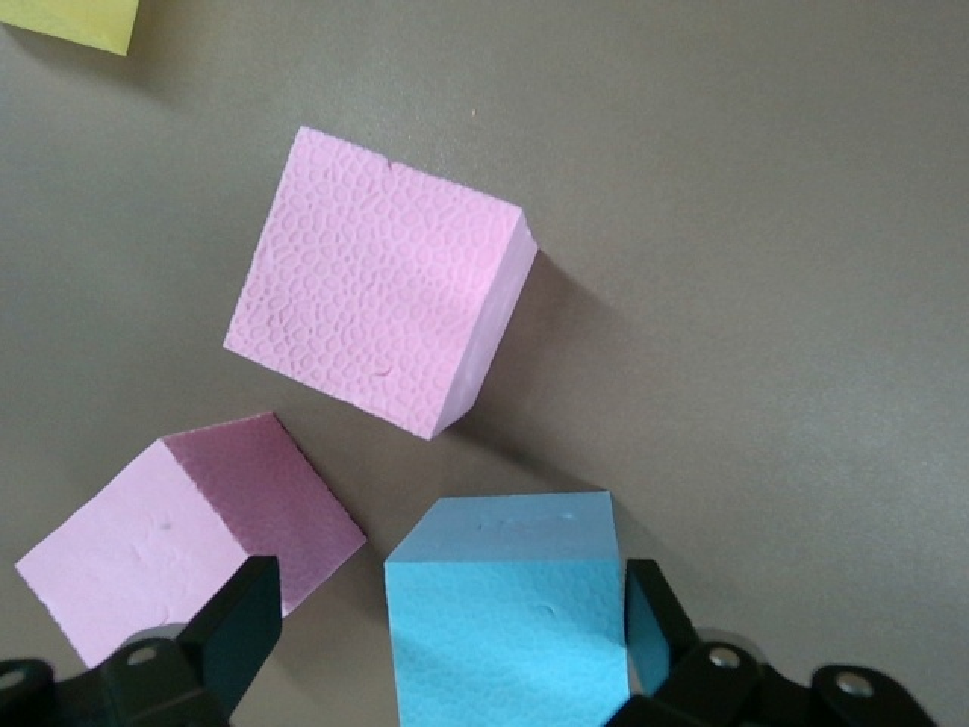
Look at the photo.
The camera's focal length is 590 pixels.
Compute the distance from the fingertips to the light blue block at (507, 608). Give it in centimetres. 2.8cm
